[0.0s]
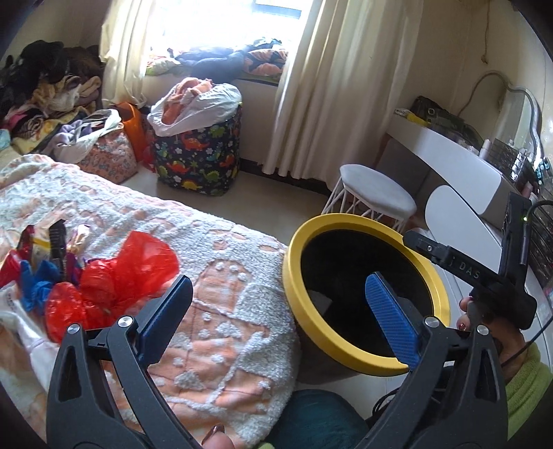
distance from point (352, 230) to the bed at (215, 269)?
My estimate is 244 millimetres.
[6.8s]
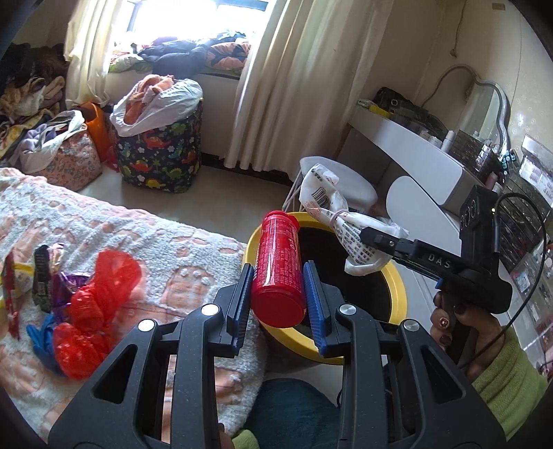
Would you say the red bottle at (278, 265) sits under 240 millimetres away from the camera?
yes
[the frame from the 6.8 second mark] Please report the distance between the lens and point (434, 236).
Depth: 491 millimetres.
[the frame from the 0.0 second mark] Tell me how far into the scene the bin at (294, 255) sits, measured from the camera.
Somewhere near 257 millimetres.
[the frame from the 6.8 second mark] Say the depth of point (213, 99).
Looks like 1127 millimetres.
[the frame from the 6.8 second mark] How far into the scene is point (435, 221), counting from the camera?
Somewhere near 500 millimetres.
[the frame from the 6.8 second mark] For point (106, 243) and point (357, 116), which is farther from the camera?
The more distant is point (357, 116).
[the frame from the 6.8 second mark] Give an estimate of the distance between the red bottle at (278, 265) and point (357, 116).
About 1297 millimetres.
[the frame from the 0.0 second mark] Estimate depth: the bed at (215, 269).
It's 237 millimetres away.
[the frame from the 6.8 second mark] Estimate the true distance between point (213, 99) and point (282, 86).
Roughly 440 millimetres.
